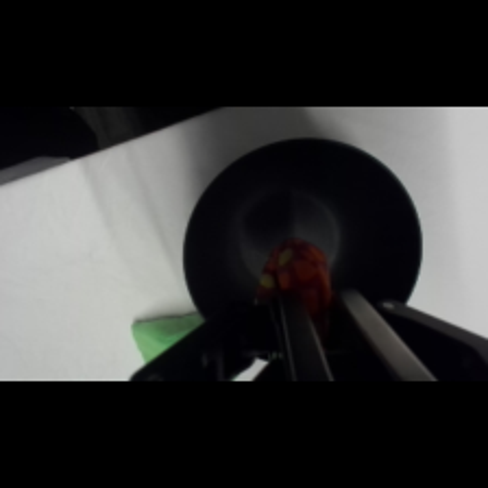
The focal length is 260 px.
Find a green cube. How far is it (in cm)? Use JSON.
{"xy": [164, 332], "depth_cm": 25.0}
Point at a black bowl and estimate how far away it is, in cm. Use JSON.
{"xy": [234, 234], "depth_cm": 24.7}
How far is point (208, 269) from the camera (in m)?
0.223
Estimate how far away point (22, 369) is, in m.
0.291
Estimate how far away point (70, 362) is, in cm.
28.8
